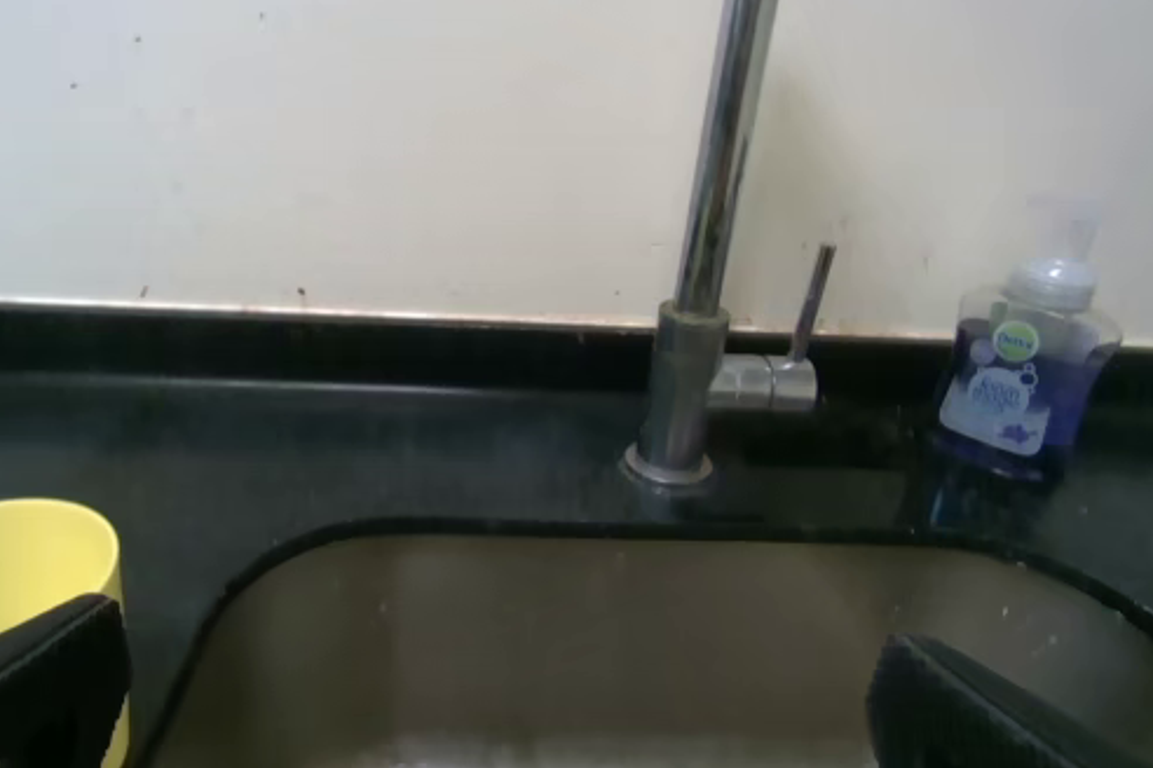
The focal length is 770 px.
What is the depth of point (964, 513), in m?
0.340
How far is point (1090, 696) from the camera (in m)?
0.269
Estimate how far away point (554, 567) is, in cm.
31.9
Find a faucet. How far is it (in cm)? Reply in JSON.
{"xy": [701, 380], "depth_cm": 33.1}
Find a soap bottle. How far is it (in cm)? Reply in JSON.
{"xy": [1034, 343], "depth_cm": 34.2}
